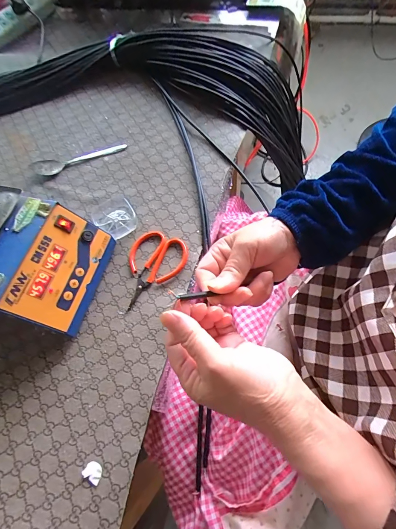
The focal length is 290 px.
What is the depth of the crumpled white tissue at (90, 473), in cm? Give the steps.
Opposite edges: (100, 464), (87, 480)
Actual span parallel to the image plane ≈ 2.1 cm
Span in the image = sqrt((100 - 87)^2 + (480 - 464)^2) = 21 px
Depth = focal length * actual span / span in the image = 290 * 2.1 / 21 = 29.0 cm
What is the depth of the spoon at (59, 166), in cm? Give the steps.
Opposite edges: (30, 167), (127, 148)
Actual span parallel to the image plane ≈ 16.9 cm
Span in the image = sqrt((127 - 30)^2 + (167 - 148)^2) = 99 px
Depth = focal length * actual span / span in the image = 290 * 16.9 / 99 = 49.5 cm
